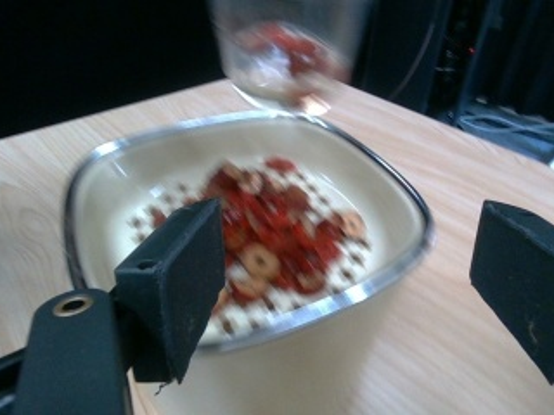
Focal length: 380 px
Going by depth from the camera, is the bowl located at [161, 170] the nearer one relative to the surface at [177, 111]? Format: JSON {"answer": true}
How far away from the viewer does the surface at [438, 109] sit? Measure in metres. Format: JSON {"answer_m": 1.722}
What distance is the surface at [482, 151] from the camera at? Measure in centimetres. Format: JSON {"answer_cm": 45.1}
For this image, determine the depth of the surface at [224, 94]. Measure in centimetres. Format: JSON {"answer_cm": 58.1}
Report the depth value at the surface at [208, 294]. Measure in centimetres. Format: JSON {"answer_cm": 8.8}
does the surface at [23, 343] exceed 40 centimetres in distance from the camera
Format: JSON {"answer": false}
